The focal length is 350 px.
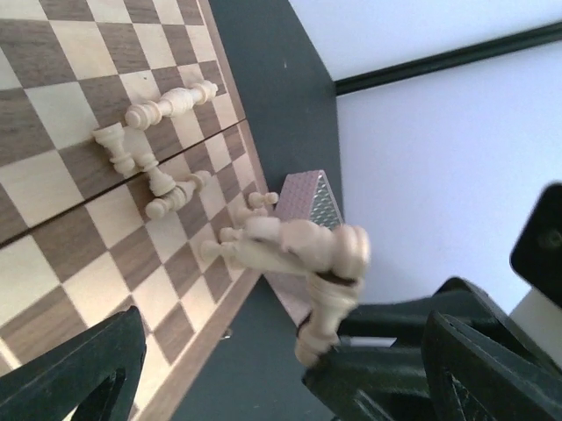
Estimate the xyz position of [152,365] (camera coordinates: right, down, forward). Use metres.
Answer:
(-0.079, 0.093, 0.208)

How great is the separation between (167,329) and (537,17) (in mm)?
887

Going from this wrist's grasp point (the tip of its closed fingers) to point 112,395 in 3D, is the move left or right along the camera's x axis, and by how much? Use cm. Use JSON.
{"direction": "left", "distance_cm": 4.1}

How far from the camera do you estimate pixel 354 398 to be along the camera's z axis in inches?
4.19

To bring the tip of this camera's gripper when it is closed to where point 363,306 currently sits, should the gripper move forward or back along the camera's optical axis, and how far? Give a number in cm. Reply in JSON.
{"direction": "forward", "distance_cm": 2.8}

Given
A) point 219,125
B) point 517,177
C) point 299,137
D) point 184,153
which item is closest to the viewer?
point 184,153

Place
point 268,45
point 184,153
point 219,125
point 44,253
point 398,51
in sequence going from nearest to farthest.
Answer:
point 44,253 → point 184,153 → point 219,125 → point 268,45 → point 398,51

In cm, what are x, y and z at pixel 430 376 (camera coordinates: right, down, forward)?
(3.9, 4.3, 8.9)

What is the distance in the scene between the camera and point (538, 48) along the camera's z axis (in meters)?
0.729

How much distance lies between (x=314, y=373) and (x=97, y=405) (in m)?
0.059

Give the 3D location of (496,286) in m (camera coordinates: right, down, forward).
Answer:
(0.424, 0.146, 0.675)

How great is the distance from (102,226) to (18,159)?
0.168 feet

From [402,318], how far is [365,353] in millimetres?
26

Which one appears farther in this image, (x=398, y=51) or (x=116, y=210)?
(x=398, y=51)

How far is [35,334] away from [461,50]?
912 mm

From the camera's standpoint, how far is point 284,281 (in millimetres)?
403

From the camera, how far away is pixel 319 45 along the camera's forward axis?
2.484ft

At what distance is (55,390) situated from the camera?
2.37 inches

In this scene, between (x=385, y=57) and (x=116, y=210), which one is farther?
(x=385, y=57)

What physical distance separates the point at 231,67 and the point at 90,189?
0.258m

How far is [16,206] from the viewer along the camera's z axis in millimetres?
149

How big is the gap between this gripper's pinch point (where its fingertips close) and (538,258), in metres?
0.108

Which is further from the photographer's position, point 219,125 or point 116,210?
point 219,125

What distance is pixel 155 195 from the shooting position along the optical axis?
0.217 metres

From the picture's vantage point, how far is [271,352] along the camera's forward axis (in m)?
0.400

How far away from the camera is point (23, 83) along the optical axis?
0.158 meters

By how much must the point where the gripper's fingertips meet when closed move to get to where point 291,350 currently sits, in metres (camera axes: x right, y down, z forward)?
(0.011, 0.147, 0.353)
